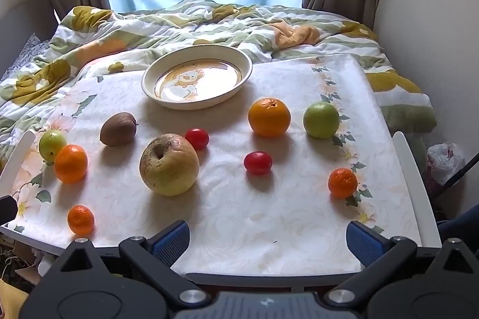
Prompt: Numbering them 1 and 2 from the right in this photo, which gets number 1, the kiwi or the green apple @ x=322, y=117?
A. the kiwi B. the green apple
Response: B

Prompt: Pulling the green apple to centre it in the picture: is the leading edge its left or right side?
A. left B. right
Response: A

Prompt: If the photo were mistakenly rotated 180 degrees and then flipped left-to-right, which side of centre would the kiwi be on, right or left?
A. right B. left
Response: B

